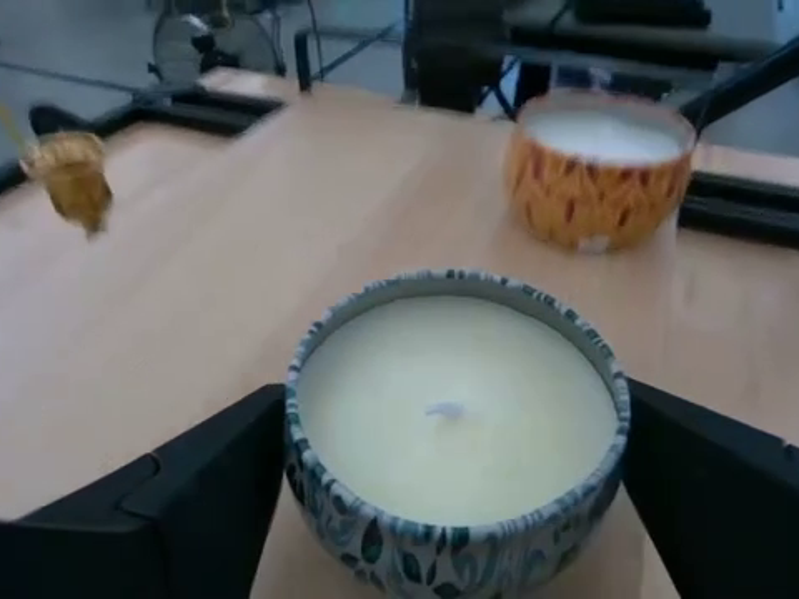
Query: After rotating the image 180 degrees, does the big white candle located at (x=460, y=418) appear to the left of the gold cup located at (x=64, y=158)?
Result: yes
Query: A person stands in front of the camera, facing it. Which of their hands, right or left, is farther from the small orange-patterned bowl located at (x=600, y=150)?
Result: right
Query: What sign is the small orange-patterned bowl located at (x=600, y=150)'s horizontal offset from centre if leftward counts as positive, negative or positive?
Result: negative
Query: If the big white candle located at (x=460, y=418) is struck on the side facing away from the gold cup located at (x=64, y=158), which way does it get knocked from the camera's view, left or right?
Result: left
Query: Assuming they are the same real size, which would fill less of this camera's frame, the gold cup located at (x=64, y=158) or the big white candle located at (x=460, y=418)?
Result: the gold cup
